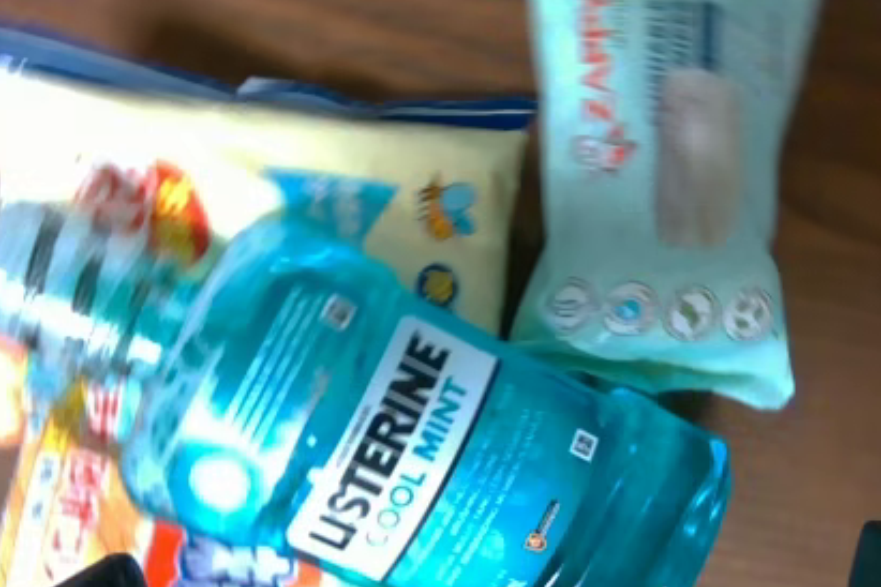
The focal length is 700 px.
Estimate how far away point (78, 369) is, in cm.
14.9
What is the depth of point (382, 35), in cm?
20.4
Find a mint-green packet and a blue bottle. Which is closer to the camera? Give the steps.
Mint-green packet: pixel (669, 39), depth ≈ 16.4 cm
Blue bottle: pixel (354, 435), depth ≈ 13.8 cm
Depths: 13.8 < 16.4
Closer: blue bottle
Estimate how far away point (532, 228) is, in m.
0.200
